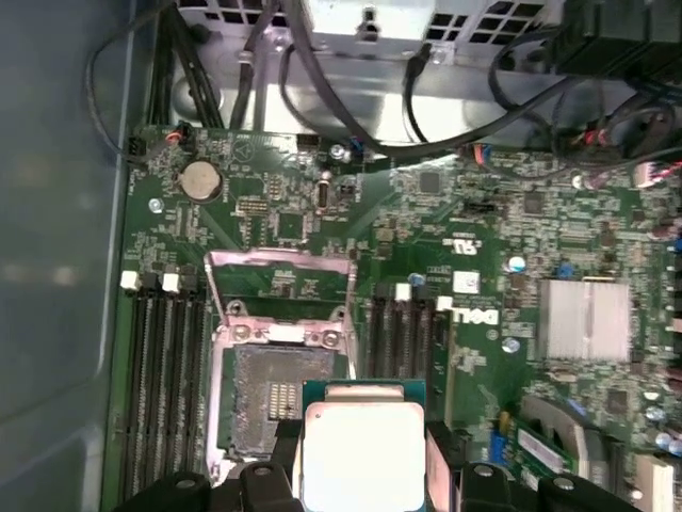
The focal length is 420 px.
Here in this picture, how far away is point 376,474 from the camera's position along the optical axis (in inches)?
5.74

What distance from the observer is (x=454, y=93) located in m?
0.25

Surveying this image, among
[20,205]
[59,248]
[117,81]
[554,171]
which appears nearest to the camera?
[20,205]

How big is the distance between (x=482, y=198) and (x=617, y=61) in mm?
84

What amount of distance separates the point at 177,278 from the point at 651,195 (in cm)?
26.0

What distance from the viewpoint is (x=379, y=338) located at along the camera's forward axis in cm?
22.3

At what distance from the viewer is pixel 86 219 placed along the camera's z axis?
0.20 m

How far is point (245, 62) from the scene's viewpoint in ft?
0.79

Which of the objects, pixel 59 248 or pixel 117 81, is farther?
pixel 117 81

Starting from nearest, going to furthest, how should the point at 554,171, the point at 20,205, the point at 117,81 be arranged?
the point at 20,205
the point at 117,81
the point at 554,171

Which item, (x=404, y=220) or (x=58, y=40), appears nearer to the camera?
(x=58, y=40)

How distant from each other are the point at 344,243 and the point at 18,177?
0.469 feet

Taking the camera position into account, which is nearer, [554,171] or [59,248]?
[59,248]

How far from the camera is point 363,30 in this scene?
0.15m

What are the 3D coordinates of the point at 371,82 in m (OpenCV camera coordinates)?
(0.019, -0.104, 0.246)

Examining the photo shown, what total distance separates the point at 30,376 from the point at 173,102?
0.528 ft

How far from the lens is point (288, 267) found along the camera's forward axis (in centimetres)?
22.6

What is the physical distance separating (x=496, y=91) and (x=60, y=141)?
0.681 ft

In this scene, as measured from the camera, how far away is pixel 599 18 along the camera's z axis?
0.524 feet

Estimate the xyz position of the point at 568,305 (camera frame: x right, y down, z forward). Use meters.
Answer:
(0.120, 0.024, 0.219)

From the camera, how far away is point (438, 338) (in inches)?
8.60

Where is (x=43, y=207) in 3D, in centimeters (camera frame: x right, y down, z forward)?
(-11.7, -2.1, 16.5)

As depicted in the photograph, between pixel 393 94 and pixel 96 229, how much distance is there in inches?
6.92
